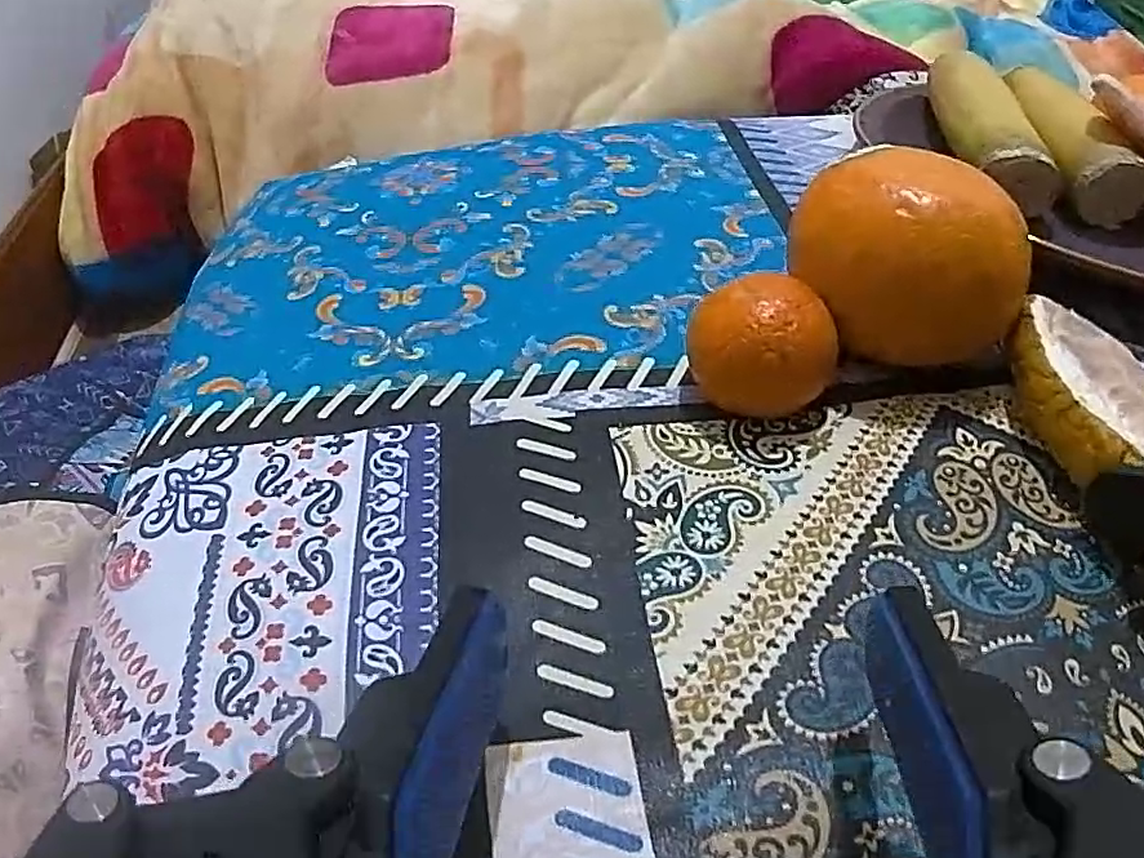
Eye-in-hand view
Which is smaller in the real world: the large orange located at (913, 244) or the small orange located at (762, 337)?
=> small orange
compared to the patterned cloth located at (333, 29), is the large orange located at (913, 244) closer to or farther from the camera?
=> closer
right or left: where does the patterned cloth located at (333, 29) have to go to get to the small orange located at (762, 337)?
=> right
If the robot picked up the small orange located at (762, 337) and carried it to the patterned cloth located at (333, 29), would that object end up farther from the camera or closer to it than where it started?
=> farther
